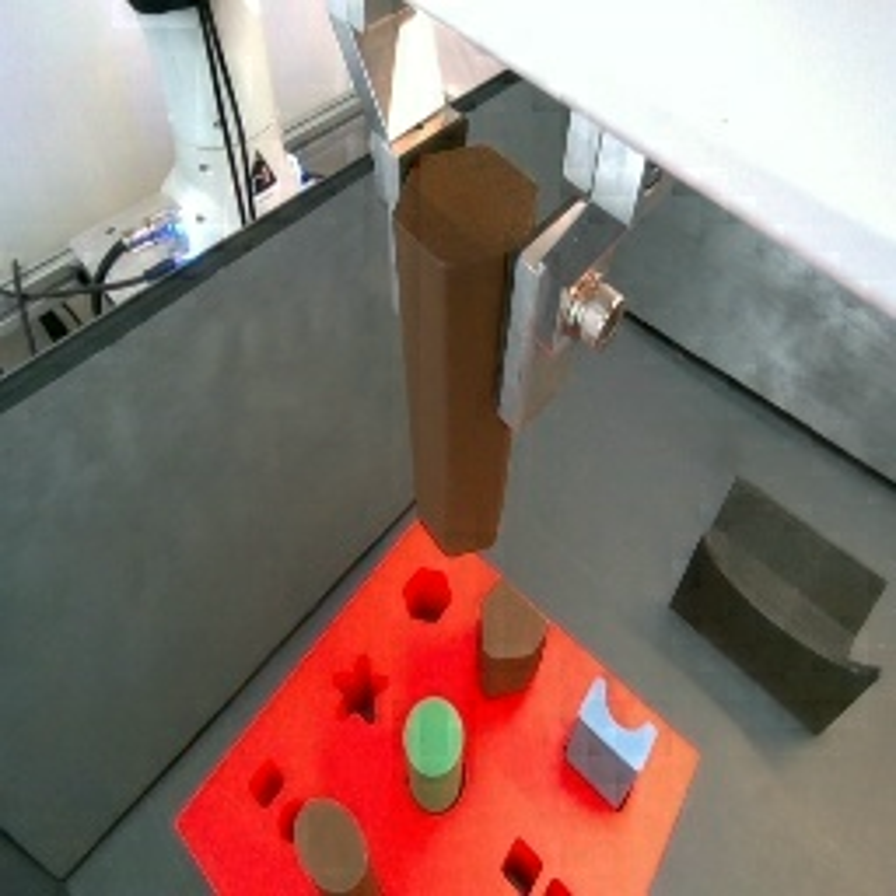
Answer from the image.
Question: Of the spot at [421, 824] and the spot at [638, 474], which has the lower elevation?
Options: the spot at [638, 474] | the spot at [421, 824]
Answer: the spot at [638, 474]

